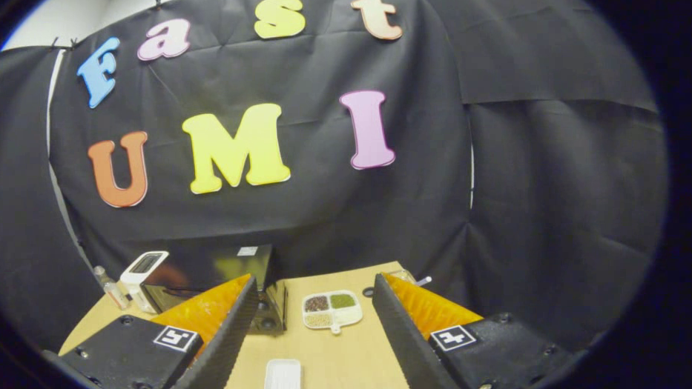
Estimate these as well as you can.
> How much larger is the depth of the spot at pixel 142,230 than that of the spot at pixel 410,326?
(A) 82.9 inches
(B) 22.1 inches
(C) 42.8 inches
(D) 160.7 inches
B
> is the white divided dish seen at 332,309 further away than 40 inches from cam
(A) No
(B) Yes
A
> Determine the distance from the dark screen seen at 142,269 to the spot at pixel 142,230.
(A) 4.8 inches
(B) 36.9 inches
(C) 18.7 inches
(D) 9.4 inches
D
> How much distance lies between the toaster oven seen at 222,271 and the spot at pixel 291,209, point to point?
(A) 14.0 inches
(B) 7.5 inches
A
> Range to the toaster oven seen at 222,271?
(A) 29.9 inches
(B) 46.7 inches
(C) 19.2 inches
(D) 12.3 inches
C
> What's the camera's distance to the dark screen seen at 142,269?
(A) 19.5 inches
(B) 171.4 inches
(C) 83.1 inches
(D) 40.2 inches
A
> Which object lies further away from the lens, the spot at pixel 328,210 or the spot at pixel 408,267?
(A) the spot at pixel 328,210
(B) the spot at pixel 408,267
B
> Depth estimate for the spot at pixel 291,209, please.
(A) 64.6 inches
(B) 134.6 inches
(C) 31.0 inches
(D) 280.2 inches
C
